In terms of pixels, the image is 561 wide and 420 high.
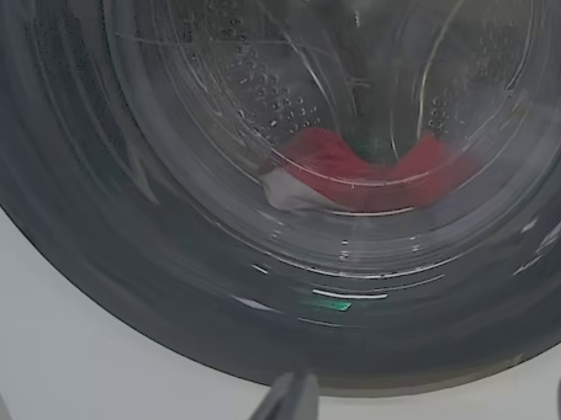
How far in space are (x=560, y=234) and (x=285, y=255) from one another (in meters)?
0.195

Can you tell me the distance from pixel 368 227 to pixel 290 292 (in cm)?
8.0

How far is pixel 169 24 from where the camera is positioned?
432mm

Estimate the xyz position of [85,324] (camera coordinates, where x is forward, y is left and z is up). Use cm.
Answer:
(48.3, 13.7, -8.5)

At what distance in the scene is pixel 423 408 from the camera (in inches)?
18.91

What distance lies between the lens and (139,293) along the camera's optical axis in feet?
1.428

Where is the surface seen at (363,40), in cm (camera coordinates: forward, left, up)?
(45.3, -6.0, 12.2)

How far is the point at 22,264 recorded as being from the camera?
466 millimetres

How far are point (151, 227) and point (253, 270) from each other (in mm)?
70

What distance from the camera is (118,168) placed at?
0.425 m

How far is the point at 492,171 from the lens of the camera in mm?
433

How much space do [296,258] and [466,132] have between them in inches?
6.22

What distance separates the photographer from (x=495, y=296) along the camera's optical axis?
1.297 feet

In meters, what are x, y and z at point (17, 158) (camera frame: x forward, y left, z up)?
(0.406, 0.147, 0.028)

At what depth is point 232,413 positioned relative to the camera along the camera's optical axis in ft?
1.655

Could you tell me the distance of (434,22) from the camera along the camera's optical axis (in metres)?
0.428

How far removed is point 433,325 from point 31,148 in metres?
0.268

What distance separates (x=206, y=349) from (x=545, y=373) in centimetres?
26.3
